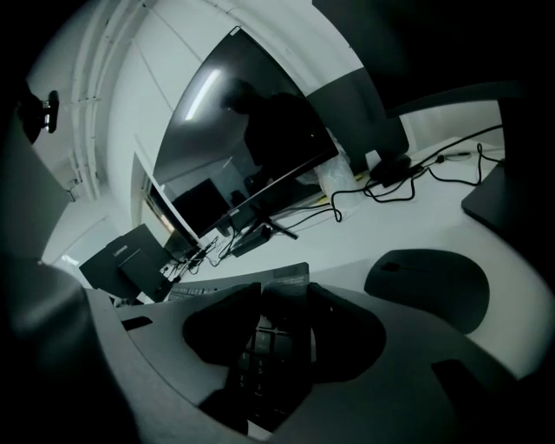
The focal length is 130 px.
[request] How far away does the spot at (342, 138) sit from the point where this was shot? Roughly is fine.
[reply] approx. 0.28m
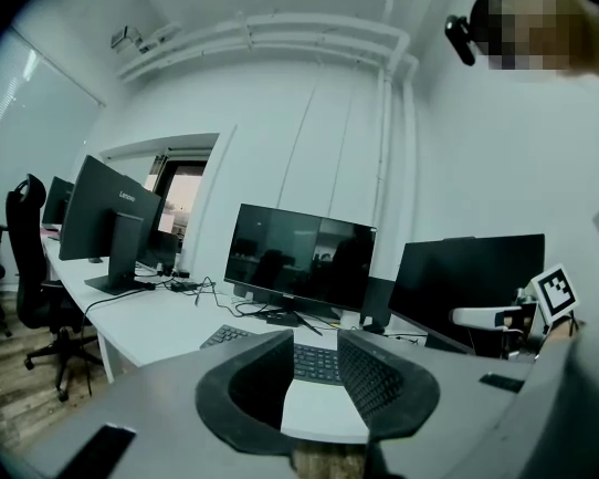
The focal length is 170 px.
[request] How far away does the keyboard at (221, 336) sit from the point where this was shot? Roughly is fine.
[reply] approx. 0.40m
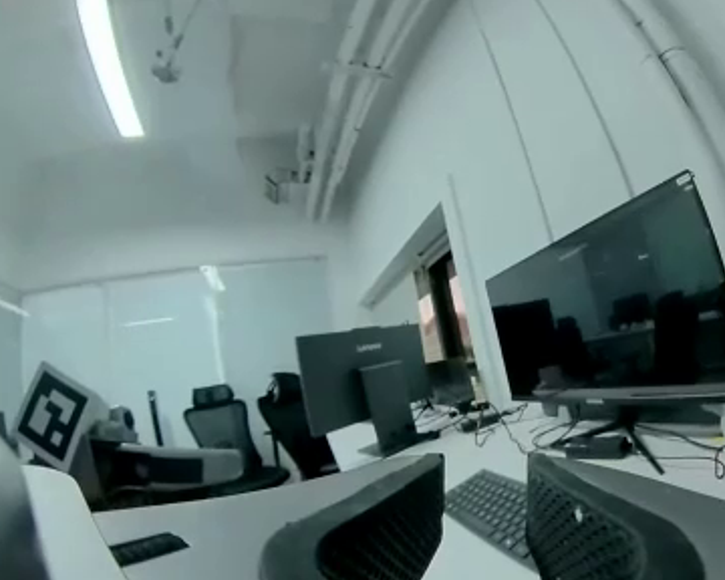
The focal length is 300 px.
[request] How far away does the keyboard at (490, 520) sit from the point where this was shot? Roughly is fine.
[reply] approx. 0.36m
